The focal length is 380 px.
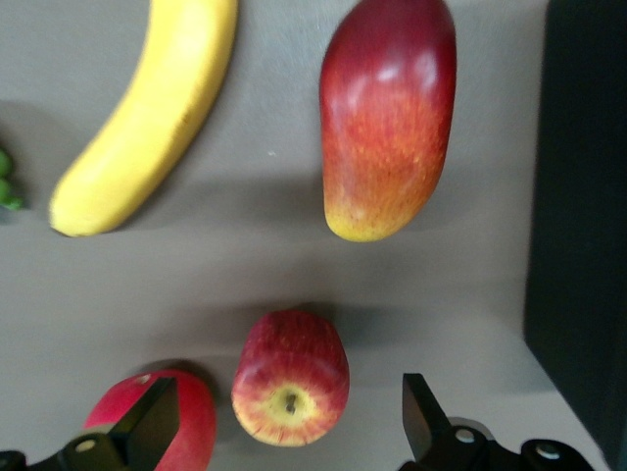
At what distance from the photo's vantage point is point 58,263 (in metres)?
0.24

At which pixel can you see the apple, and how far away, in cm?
(290, 378), 19.8 cm

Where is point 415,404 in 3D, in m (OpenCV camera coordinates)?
(0.033, 0.056, 0.127)

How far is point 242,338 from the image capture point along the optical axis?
0.839 ft

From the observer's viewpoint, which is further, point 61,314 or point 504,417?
point 504,417

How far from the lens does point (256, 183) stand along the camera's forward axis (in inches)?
8.77

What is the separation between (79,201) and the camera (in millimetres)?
191

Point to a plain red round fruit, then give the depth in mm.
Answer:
[199, 422], 230 mm

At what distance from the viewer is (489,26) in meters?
0.20

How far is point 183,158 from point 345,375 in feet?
0.50

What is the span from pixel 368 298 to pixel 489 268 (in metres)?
0.08

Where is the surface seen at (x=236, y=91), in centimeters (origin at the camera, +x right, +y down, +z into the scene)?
(-4.4, -8.1, 20.6)

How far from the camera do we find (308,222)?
0.23m

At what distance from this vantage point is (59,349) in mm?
258

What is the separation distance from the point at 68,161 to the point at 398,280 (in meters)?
0.21

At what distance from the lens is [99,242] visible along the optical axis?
0.766ft

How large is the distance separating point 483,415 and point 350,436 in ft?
0.33

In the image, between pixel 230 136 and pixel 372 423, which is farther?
pixel 372 423
